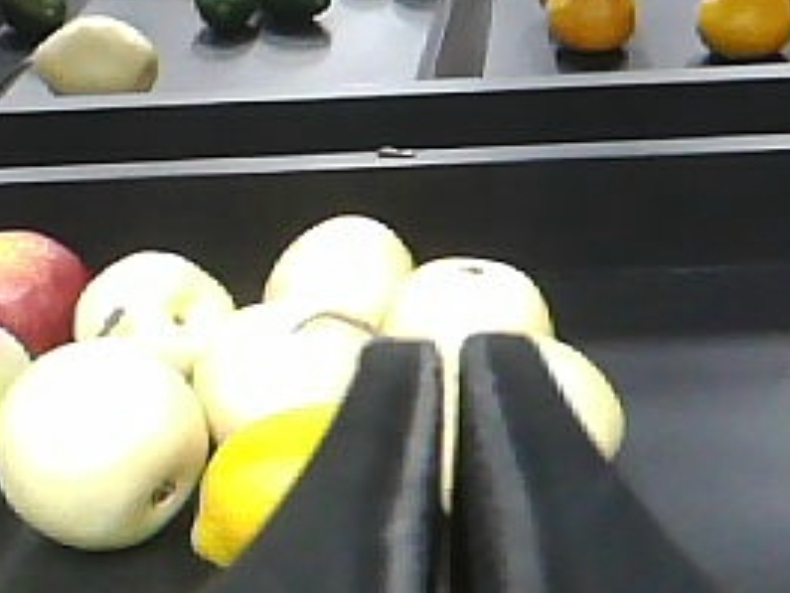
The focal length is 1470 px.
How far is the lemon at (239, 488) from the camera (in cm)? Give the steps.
Real size ≈ 6.5 cm
Endpoints: (196, 548), (297, 408)
Size in the image = √((297 − 196)² + (548 − 408)²) = 173 px
Distance from the camera = focal length × real size / size in the image = 1470 × 6.5 / 173 = 55.2 cm
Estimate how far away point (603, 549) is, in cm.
8.4
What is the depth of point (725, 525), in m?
0.608
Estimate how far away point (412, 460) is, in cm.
9.4
